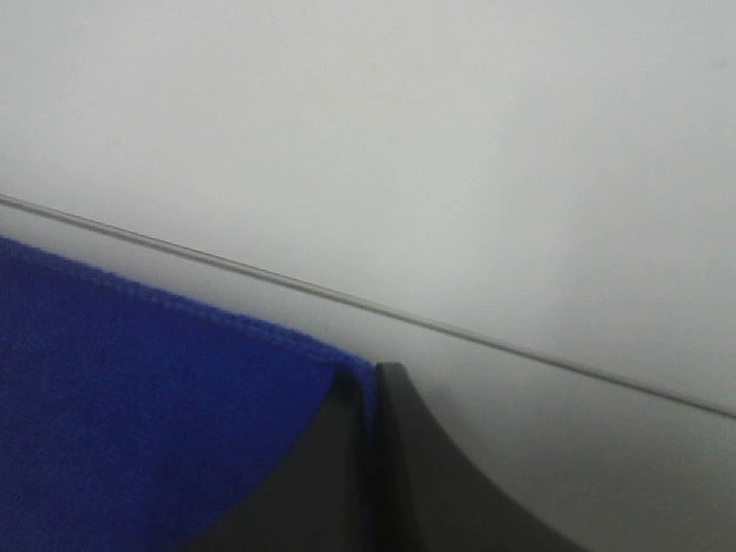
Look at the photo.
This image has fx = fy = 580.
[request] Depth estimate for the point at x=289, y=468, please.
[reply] 80 millimetres
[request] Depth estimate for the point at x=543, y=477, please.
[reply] 134 millimetres
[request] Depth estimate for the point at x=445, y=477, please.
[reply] 78 millimetres
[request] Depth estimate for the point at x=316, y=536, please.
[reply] 64 millimetres
